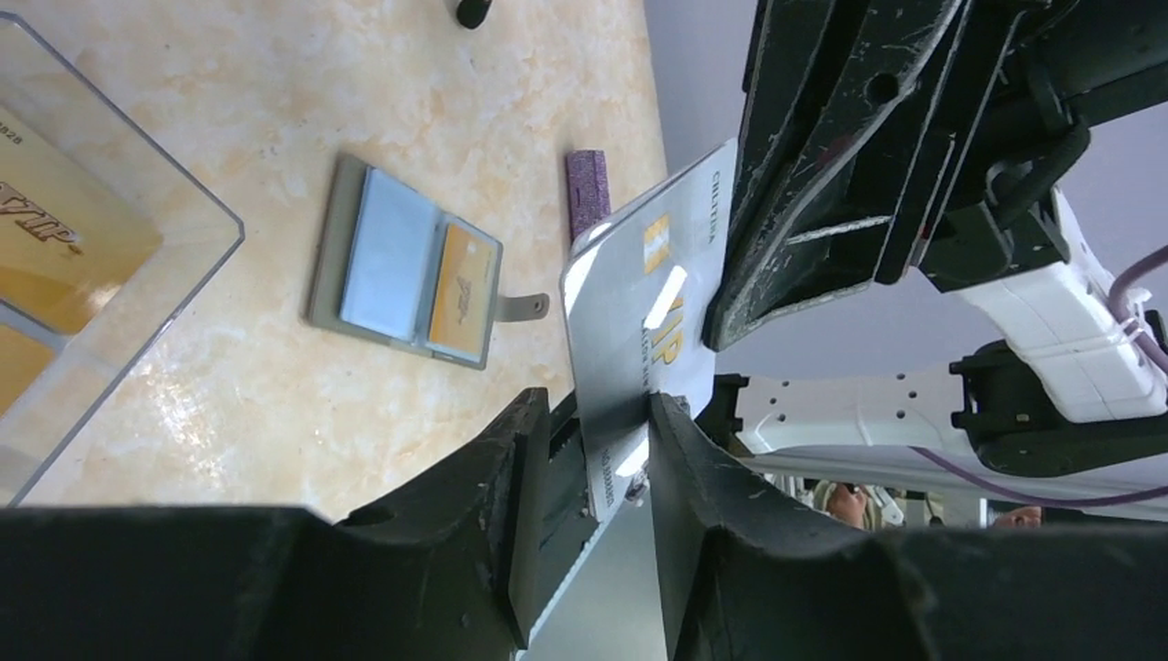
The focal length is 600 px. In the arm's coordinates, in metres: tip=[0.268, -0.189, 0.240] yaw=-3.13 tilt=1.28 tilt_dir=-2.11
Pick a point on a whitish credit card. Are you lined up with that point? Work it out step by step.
Whitish credit card: at (649, 317)
Going straight down, the gripper lands at: (149, 395)
Error right in the image ≈ -0.015 m (as if seen from straight overhead; perspective puts the point's pixel right of the landing spot)
Error up in the image ≈ 0.020 m
Image right, in the arm's axes = (cos(yaw), sin(yaw)) = (cos(-3.13), sin(-3.13)) = (-1.000, -0.012)
Image up, in the arm's axes = (-sin(yaw), cos(yaw)) = (0.012, -1.000)
Move = error right * image right + error up * image up = -0.015 * (-1.000, -0.012) + 0.020 * (0.012, -1.000) = (0.015, -0.020) m
Goal = tip + move = (0.268, -0.189) + (0.015, -0.020) = (0.283, -0.209) m
Distance to move = sqrt(0.015^2 + (-0.020)^2) = 0.025 m
Lined up (within 0.02 m)? 0.025 >= 0.02, so no
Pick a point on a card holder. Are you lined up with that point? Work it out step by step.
Card holder: at (407, 260)
Going straight down, the gripper lands at: (149, 395)
Error right in the image ≈ 0.137 m
Error up in the image ≈ 0.083 m
Image right, in the arm's axes = (cos(yaw), sin(yaw)) = (cos(-3.13), sin(-3.13)) = (-1.000, -0.012)
Image up, in the arm's axes = (-sin(yaw), cos(yaw)) = (0.012, -1.000)
Move = error right * image right + error up * image up = 0.137 * (-1.000, -0.012) + 0.083 * (0.012, -1.000) = (-0.136, -0.085) m
Goal = tip + move = (0.268, -0.189) + (-0.136, -0.085) = (0.132, -0.274) m
Distance to move = sqrt((-0.136)^2 + (-0.085)^2) = 0.160 m
Lined up (within 0.02 m)? 0.160 >= 0.02, so no
